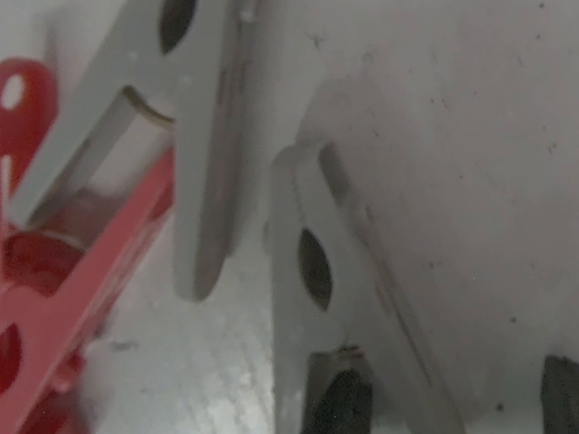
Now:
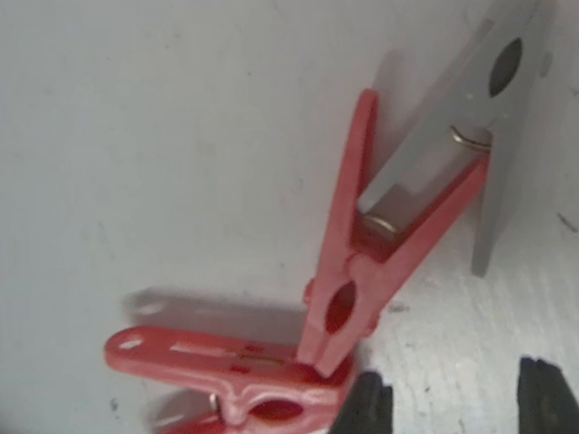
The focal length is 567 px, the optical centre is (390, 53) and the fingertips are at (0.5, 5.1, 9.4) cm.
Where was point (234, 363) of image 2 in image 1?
out of view
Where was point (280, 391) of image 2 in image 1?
out of view
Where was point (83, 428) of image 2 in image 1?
out of view
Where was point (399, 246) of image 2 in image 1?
[71, 271]
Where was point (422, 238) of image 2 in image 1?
[99, 256]
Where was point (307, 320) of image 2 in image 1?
out of view
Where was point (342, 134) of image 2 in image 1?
out of view
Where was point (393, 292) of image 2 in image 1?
[74, 330]
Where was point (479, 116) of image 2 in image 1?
[152, 82]
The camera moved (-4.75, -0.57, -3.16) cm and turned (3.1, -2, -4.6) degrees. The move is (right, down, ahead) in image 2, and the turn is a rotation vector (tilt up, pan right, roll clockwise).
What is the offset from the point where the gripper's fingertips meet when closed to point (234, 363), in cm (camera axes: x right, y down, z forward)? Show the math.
Same point in image 1: out of view, so can't triangulate
Estimated depth ≈ 12.0 cm
Right of the camera ≈ -3.3 cm
Down from the camera ≈ 6.1 cm
From the fingertips = (right, down, depth) - fingertips = (-3.3, 6.1, 12.0) - (0.5, 5.1, 9.4) = (-3.8, 1.0, 2.6) cm
Is that point where the fingertips would close? no
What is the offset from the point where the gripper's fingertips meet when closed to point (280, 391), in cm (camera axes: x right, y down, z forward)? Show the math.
Same point in image 1: out of view, so can't triangulate
Estimated depth ≈ 11.7 cm
Right of the camera ≈ -2.3 cm
Down from the camera ≈ 6.5 cm
From the fingertips = (right, down, depth) - fingertips = (-2.3, 6.5, 11.7) - (0.5, 5.1, 9.4) = (-2.8, 1.4, 2.3) cm
Is that point where the fingertips would close? no
